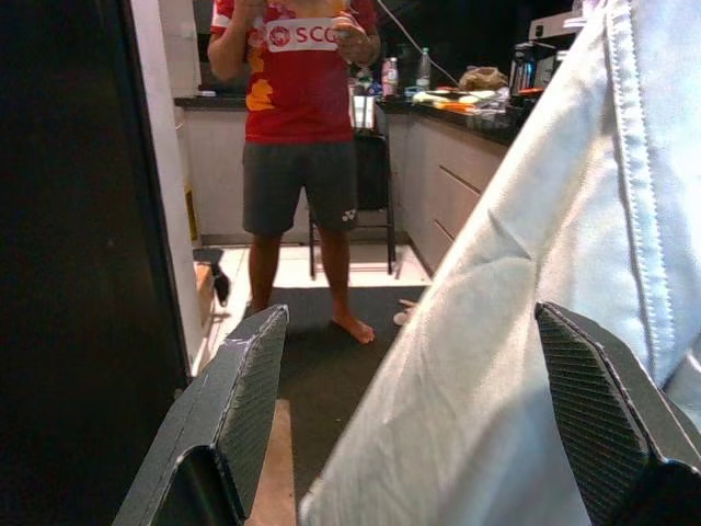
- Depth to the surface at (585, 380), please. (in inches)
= 3.4
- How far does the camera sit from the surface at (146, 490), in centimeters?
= 6.3
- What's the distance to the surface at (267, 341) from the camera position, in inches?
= 3.8
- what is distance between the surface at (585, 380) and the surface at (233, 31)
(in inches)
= 51.1
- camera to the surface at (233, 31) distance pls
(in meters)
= 1.166
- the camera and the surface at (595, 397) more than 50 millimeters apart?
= yes
